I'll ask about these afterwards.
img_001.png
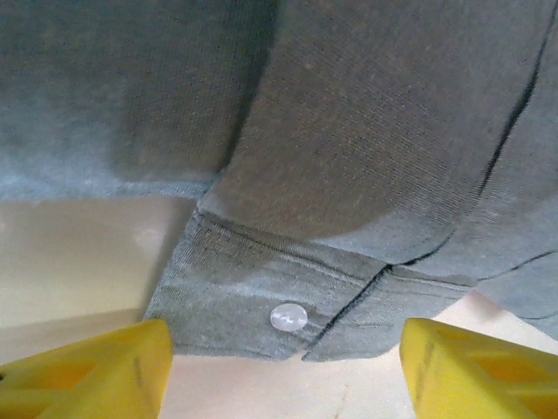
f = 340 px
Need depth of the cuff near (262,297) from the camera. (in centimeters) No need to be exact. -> Approximately 10 centimeters.
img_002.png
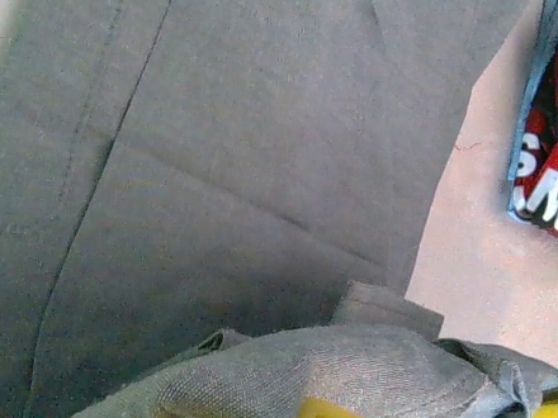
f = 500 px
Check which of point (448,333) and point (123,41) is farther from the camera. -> My answer is point (448,333).
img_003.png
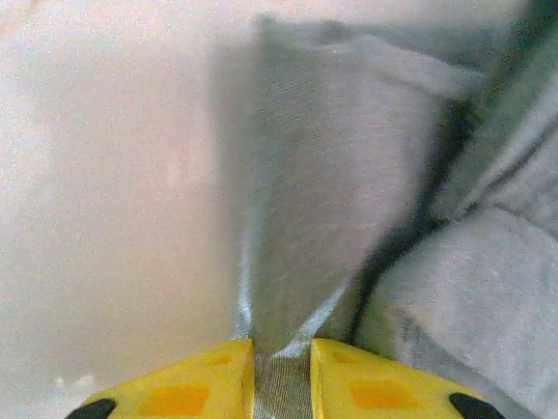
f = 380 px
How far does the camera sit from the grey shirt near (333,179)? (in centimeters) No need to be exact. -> Its depth is about 9 centimeters.
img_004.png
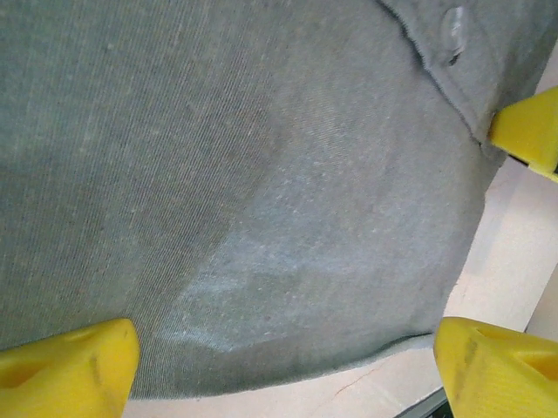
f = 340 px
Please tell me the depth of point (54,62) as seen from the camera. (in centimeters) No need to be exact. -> 7 centimeters, roughly.
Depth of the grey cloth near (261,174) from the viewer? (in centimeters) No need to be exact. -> Depth: 11 centimeters.
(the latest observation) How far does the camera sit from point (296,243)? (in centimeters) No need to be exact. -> That's 13 centimeters.
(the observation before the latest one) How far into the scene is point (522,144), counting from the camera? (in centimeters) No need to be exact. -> I'd say 10 centimeters.
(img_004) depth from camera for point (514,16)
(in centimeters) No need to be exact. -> I'd estimate 17 centimeters.
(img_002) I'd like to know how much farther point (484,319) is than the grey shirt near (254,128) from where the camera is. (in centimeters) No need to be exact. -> Just about 22 centimeters.
